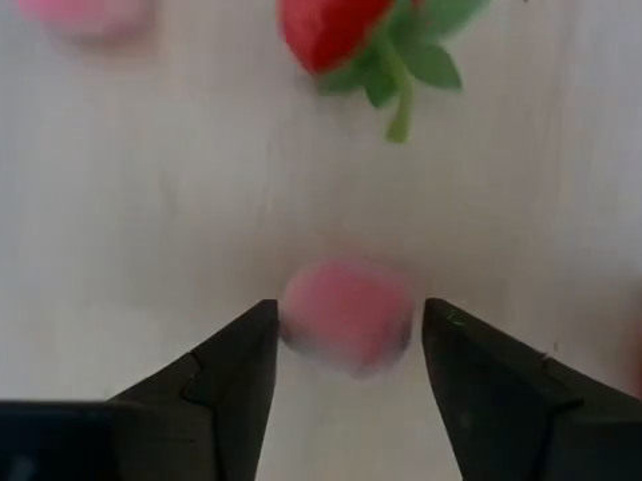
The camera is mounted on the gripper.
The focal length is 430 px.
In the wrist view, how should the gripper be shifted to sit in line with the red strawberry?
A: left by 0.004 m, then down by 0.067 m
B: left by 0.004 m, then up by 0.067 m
B
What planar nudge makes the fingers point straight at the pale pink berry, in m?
Right by 0.001 m, then up by 0.003 m
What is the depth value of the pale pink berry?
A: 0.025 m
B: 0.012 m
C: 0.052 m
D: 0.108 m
D
